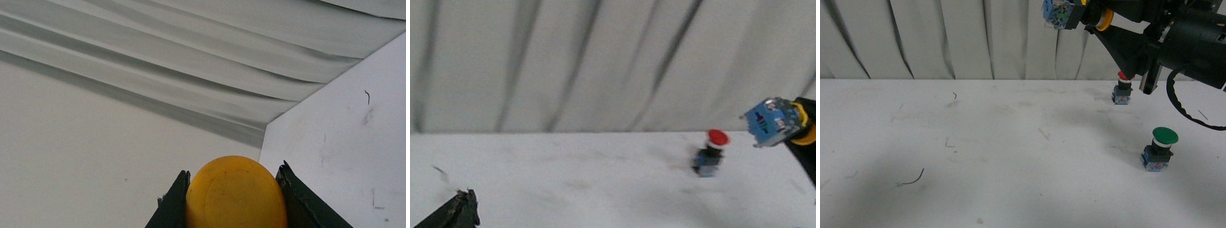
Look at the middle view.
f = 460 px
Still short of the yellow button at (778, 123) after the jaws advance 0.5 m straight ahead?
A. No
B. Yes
A
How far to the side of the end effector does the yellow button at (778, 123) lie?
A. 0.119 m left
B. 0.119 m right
B
